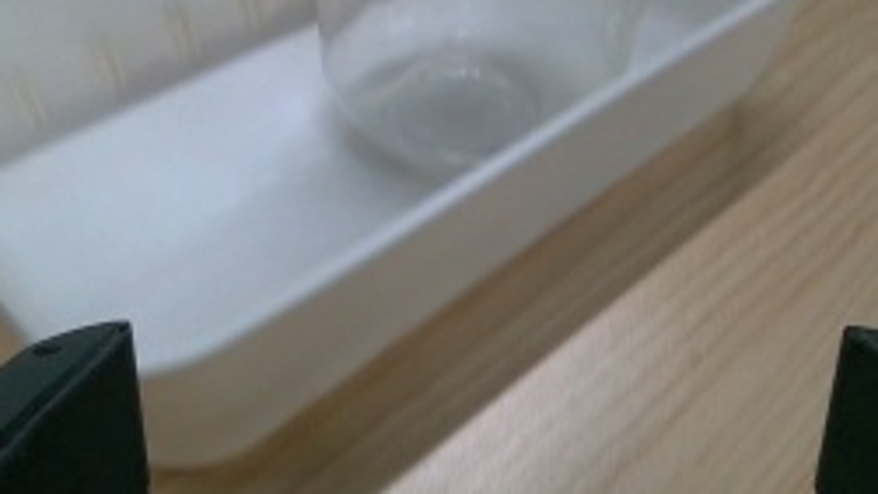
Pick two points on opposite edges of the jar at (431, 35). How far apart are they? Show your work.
Physical span ~ 7.4 cm
Opposite edges: (320, 35), (634, 35)
Span in pixels = 634 - 320 = 314 px
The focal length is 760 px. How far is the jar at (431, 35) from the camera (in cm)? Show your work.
Distance from the camera = focal length * physical span / span in pixels = 760 * 7.4 / 314 = 17.9 cm
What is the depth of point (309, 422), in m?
0.17
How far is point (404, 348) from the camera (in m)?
0.18
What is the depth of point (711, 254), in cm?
20.0
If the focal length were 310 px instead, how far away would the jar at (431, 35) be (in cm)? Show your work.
Distance from the camera = focal length * physical span / span in pixels = 310 * 7.4 / 314 = 7.3 cm
